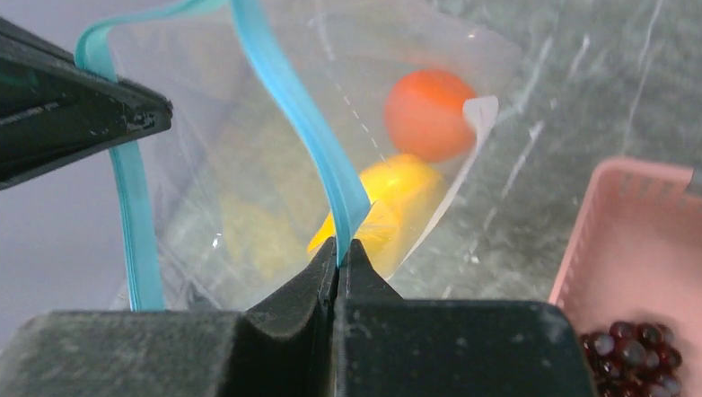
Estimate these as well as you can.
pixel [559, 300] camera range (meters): 0.34
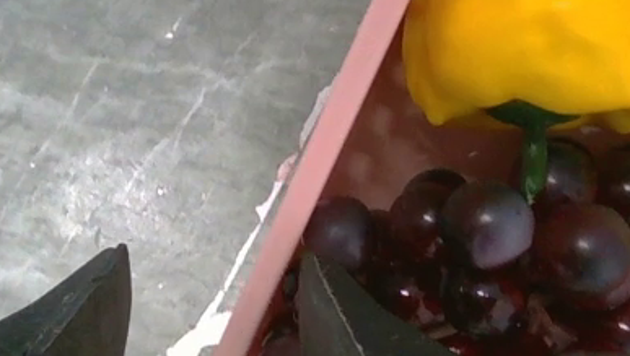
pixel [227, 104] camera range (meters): 0.21
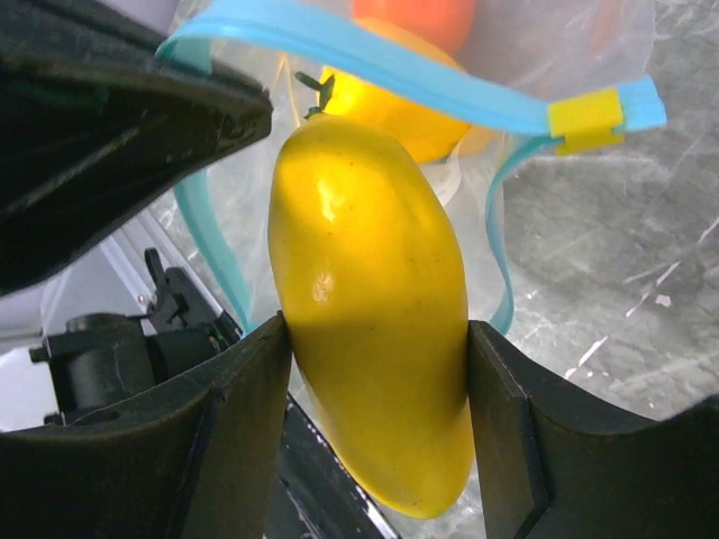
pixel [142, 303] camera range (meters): 0.55
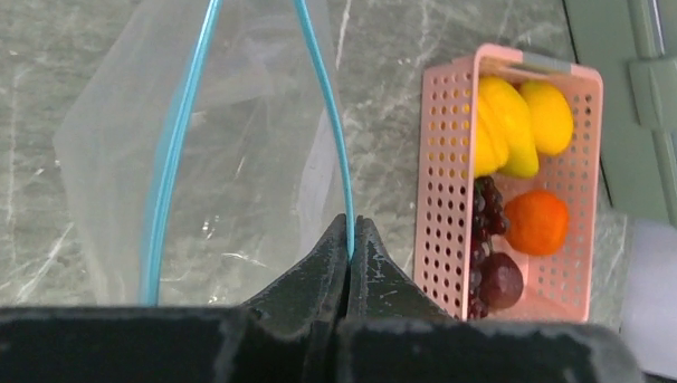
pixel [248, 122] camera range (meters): 0.40
